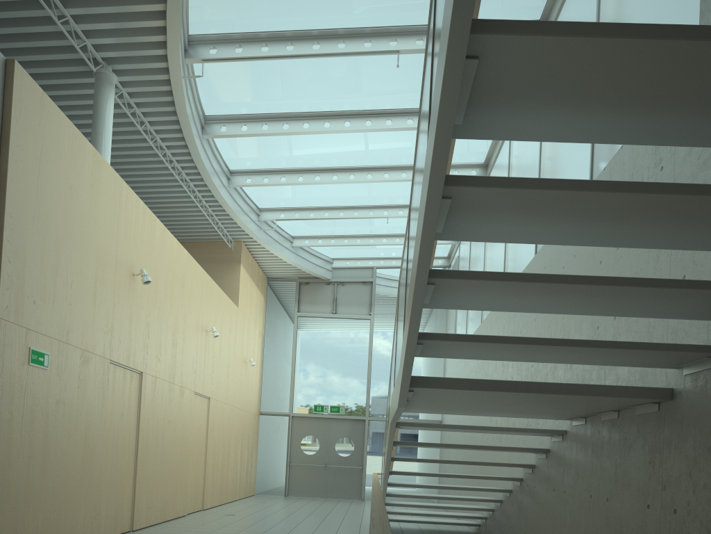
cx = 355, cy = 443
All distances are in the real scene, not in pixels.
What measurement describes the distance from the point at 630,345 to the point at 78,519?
214 inches

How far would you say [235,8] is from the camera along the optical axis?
21.0ft

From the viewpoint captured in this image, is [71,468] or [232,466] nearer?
[71,468]

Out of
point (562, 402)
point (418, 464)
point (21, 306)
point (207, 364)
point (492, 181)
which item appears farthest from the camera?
point (418, 464)

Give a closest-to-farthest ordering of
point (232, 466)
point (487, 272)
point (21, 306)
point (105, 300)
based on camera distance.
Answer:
point (487, 272)
point (21, 306)
point (105, 300)
point (232, 466)

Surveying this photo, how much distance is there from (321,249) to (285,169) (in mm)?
4391

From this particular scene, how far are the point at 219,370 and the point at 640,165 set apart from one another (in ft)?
28.0

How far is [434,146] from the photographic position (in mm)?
1729

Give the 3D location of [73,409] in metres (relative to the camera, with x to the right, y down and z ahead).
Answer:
(-2.81, -0.34, 5.87)

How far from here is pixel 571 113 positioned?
1.78 m

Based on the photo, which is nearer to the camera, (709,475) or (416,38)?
(709,475)

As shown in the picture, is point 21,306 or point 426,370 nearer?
point 21,306

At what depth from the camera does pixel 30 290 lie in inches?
199

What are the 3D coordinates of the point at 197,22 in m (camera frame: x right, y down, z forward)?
(-1.76, -4.70, 6.59)

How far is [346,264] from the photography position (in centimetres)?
1537

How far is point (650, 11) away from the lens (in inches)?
158

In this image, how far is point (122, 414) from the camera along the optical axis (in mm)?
7081

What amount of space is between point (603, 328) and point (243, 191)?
863cm

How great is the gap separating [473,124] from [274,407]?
13706mm

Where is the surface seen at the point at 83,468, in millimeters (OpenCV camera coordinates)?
(-2828, 261, 6137)

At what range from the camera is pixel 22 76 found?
4794mm

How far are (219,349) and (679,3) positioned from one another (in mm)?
8798

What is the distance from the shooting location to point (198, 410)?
10.1 meters
